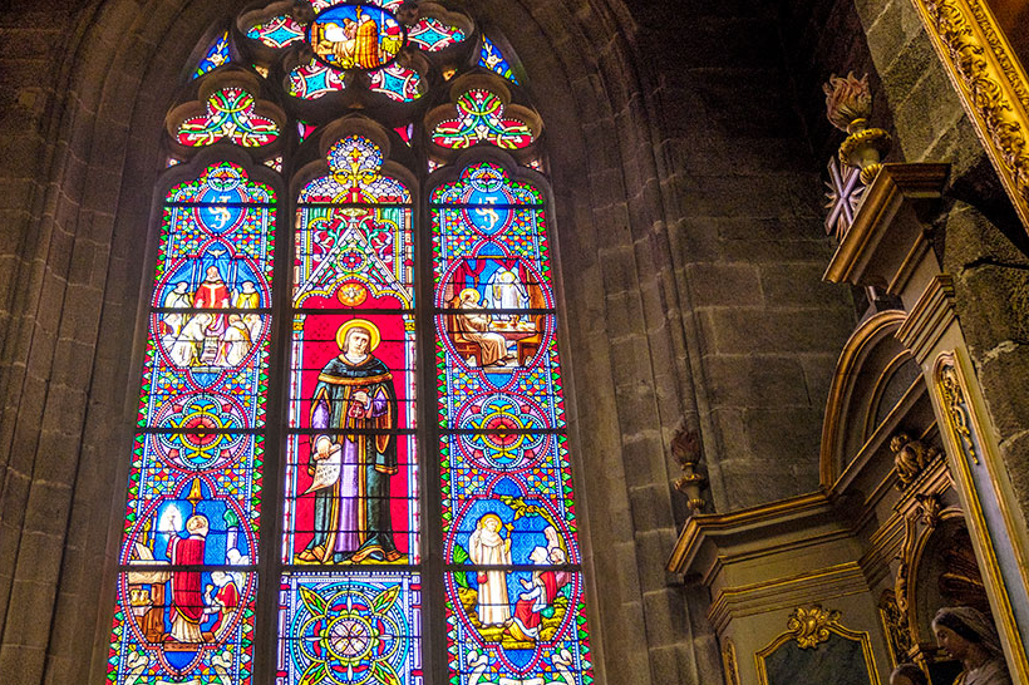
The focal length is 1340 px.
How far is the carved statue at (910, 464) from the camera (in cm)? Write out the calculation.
Opposite edges: (931, 447), (901, 487)
Physical size ~ 17.7 cm
Size in the image = sqrt((931 - 901)**2 + (487 - 447)**2) = 50 px
Depth = focal length * physical size / size in the image = 1340 * 17.7 / 50 = 474.4 cm
